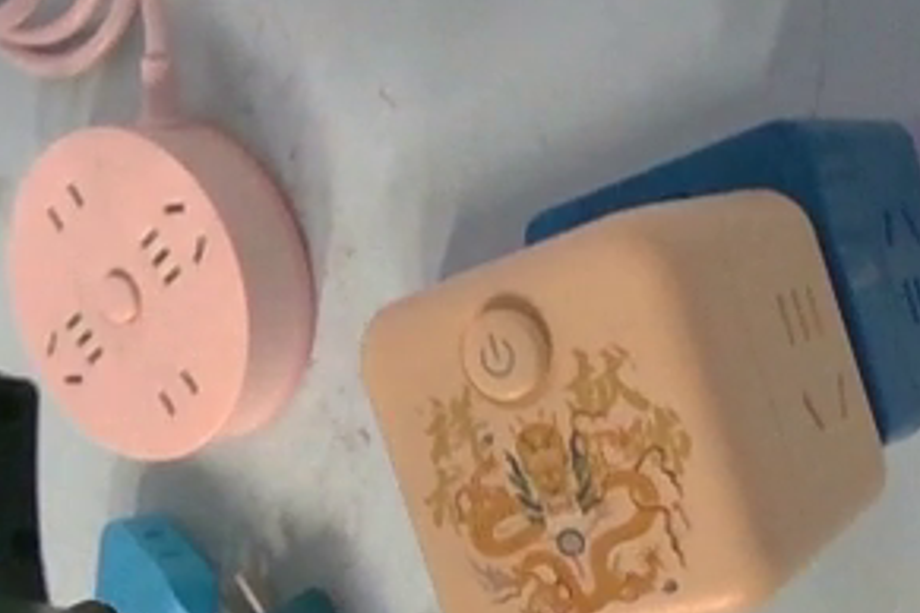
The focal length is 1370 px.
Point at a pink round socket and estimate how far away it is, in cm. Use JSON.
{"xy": [162, 285], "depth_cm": 39.4}
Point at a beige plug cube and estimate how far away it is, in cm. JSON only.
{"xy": [618, 396], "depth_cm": 18.3}
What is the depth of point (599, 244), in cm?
18.1
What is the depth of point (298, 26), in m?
0.380
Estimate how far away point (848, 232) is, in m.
0.226
